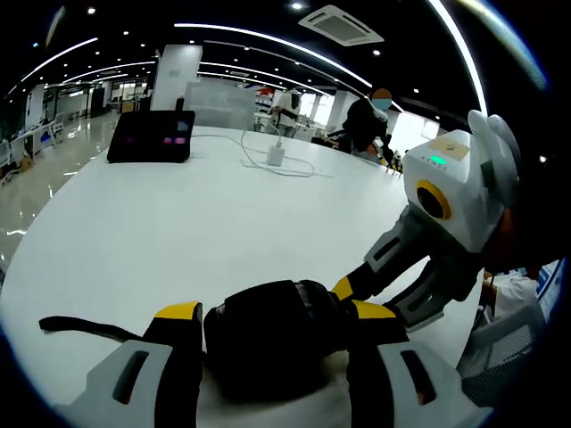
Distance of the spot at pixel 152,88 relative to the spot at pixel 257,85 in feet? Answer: 11 feet.
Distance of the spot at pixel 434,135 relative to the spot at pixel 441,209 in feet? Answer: 19 feet.
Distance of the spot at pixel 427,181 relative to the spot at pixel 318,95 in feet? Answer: 21 feet.
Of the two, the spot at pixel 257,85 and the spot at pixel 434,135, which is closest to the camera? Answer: The spot at pixel 434,135.
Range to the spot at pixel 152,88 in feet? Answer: 9 feet.
